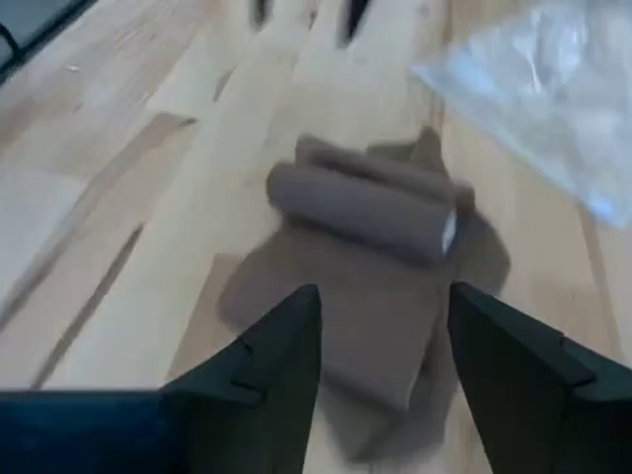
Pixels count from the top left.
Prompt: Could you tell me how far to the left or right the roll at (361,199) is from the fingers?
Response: left by 2mm

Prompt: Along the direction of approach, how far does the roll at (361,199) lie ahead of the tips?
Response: 112mm

